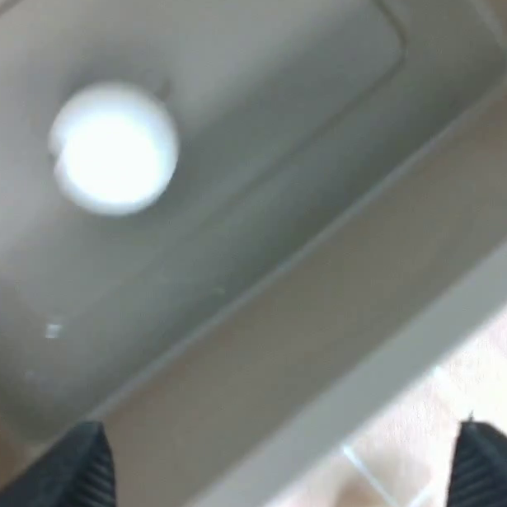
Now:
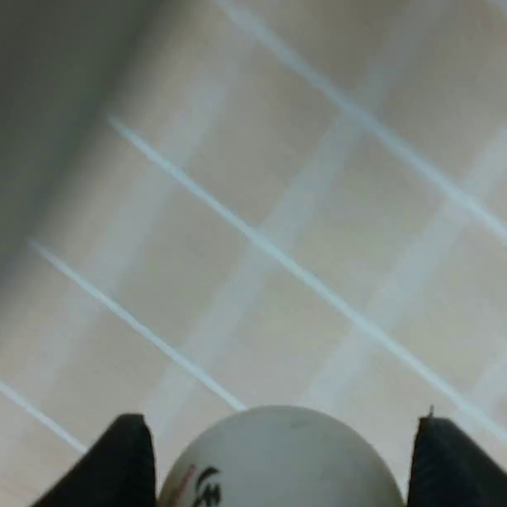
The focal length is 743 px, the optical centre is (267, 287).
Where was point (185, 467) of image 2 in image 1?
on the gripper
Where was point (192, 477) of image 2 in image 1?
on the gripper
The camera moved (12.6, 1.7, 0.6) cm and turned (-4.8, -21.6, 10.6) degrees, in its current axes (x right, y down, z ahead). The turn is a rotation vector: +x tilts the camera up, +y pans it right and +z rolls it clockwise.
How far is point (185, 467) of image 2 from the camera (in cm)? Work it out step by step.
Match in image 1: it moves with the camera, so can't triangulate
Estimated depth ≈ 10.7 cm
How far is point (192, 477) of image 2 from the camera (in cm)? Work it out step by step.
Match in image 1: it moves with the camera, so can't triangulate
Estimated depth ≈ 10.3 cm
